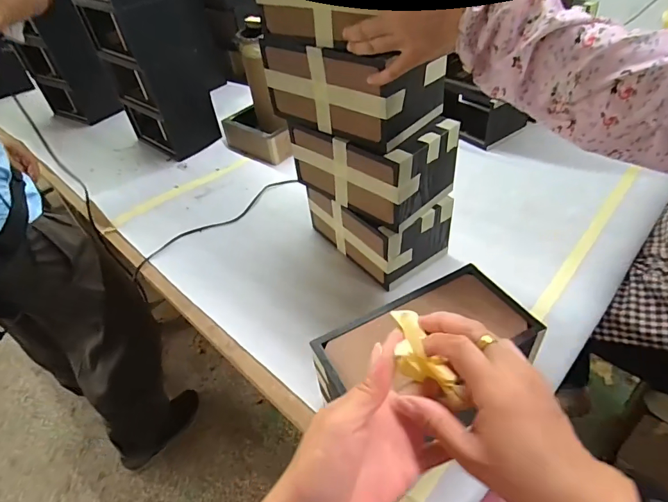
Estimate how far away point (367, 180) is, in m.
0.56
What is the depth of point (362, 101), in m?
0.51
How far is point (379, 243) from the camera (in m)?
0.63
